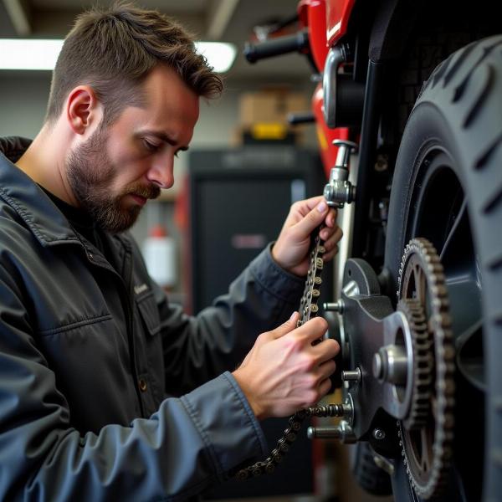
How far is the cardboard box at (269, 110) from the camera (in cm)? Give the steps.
Endpoints: (238, 109), (309, 105)
Physical size ≈ 40.7 cm
Size in pixels = √((309 − 238)² + (109 − 105)²) = 71 px
Focal length ≈ 620 px
Distance from the camera = focal length × physical size / size in pixels = 620 × 40.7 / 71 = 355.4 cm
